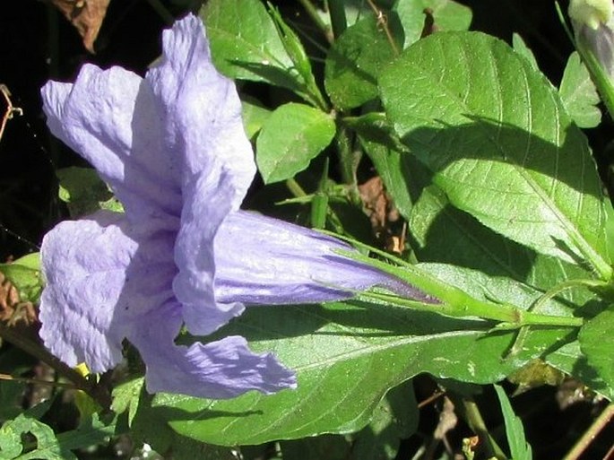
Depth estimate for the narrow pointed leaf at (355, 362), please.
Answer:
Estimated at 19.6 cm.
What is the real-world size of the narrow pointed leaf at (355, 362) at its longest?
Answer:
Estimated 5.4 cm.
